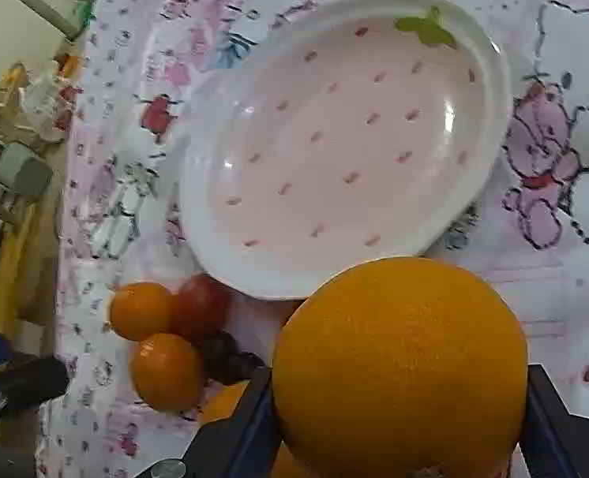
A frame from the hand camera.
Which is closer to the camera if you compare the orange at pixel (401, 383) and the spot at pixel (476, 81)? orange at pixel (401, 383)
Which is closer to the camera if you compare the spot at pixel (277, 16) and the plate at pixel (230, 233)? plate at pixel (230, 233)
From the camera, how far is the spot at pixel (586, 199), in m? 0.174
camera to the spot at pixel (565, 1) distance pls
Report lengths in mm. 210
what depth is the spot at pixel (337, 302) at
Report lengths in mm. 106
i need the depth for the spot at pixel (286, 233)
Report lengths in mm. 268
